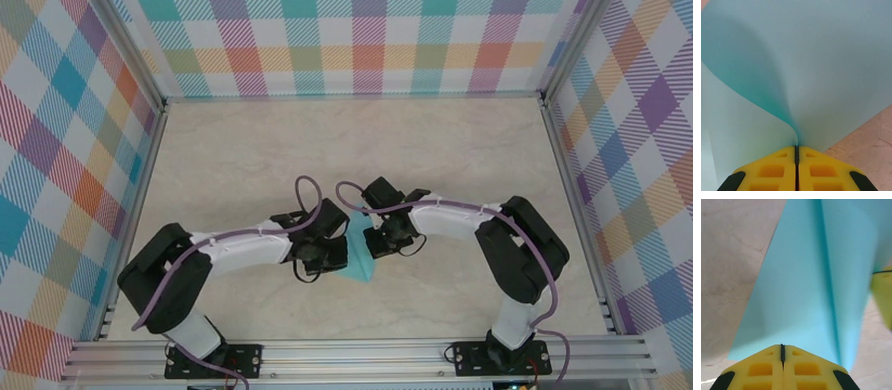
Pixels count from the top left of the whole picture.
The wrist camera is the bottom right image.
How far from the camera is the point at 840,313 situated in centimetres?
12.9

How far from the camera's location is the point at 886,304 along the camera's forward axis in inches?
4.25

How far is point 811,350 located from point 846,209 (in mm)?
104

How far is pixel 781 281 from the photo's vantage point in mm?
97

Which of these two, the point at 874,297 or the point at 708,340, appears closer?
the point at 708,340

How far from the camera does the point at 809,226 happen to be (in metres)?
0.094

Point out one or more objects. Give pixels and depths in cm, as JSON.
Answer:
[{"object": "paper", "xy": [816, 286], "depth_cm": 11.0}]

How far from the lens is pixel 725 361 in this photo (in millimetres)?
96

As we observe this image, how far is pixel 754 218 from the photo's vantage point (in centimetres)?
7.8

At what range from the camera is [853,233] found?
111 mm

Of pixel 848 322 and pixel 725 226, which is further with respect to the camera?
pixel 848 322

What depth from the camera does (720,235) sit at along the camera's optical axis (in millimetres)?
73

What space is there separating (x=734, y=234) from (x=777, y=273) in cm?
3.2

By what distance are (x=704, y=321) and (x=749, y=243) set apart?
5.0 centimetres

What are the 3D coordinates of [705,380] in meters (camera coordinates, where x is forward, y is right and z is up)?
(0.093, -0.058, -0.055)

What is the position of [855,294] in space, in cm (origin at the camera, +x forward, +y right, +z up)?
(13.0, 4.7, 0.0)

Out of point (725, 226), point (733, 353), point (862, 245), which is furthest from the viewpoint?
point (862, 245)

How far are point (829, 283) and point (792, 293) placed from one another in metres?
0.030
